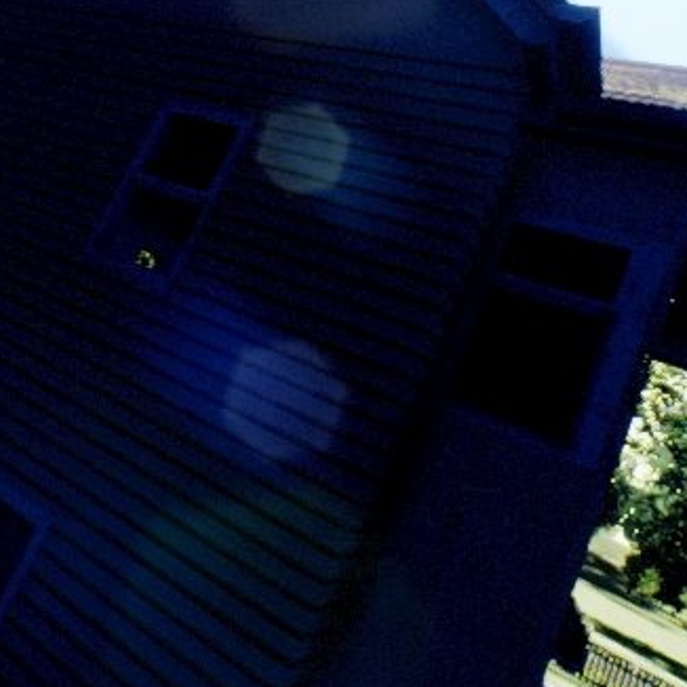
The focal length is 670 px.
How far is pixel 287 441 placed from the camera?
4.61 metres

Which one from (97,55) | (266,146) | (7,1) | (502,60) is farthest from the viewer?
(7,1)

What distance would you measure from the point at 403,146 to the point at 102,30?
3.75m

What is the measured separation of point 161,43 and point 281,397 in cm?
379

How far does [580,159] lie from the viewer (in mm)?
5011

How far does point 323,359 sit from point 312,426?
1.50ft

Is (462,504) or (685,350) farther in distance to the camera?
(685,350)

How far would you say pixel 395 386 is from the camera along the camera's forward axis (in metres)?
4.47

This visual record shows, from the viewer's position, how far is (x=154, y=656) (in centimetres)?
454

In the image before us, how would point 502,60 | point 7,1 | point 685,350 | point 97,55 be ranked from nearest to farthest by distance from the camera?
point 502,60
point 97,55
point 7,1
point 685,350

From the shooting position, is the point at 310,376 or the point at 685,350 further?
the point at 685,350

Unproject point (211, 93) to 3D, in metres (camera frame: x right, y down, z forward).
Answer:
(-1.17, -2.22, 5.70)

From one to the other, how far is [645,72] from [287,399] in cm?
490

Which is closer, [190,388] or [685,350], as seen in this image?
[190,388]

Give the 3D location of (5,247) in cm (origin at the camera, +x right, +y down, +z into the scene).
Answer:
(-317, -90, 605)

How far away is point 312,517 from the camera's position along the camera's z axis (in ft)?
14.5

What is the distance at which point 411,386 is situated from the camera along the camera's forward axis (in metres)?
4.56

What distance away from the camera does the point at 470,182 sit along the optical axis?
15.3 feet

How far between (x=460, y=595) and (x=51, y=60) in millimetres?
6272

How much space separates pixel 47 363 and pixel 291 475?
2415mm

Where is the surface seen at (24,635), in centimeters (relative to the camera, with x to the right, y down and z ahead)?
(-225, 203, 489)

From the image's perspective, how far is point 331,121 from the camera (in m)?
5.19

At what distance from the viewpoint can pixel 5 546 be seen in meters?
5.63
